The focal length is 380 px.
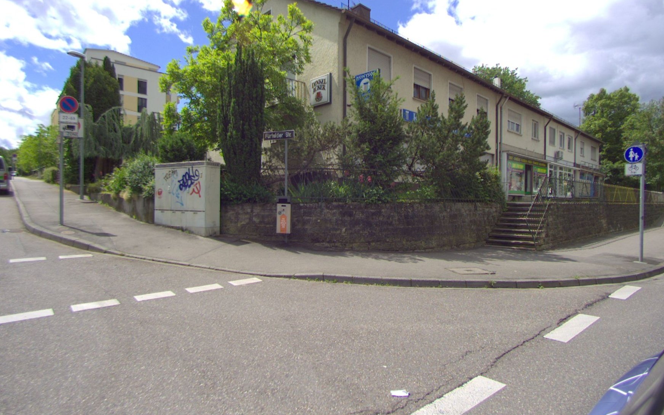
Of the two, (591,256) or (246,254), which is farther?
(591,256)

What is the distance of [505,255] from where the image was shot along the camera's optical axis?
32.5 ft

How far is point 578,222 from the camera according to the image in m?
15.0

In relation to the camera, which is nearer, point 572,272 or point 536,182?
point 572,272

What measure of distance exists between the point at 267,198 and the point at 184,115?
4630 mm

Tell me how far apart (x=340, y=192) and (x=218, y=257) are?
12.0 feet

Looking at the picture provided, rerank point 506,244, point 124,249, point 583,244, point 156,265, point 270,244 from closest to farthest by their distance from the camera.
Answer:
point 156,265 → point 124,249 → point 270,244 → point 506,244 → point 583,244

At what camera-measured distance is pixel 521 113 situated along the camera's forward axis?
83.9 ft

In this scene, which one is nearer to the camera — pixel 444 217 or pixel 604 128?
pixel 444 217

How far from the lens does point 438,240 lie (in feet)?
34.7

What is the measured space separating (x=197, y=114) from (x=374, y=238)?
7.60 metres

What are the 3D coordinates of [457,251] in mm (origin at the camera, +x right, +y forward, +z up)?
(3371, 10320, -1128)

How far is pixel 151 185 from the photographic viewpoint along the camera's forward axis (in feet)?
35.3

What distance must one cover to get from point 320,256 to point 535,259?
5.26m

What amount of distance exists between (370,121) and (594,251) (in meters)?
7.78

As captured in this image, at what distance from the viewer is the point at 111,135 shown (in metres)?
19.2

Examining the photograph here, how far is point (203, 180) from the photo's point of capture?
9.46 meters

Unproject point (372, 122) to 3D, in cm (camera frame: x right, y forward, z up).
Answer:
(107, 1010, 218)

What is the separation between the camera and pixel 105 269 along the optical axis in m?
6.17

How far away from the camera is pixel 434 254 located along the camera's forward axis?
9432 mm

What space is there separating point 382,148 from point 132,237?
652 centimetres

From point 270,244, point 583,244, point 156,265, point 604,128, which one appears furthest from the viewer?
point 604,128

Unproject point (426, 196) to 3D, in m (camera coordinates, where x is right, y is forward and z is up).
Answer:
(2.68, 10.81, 0.30)
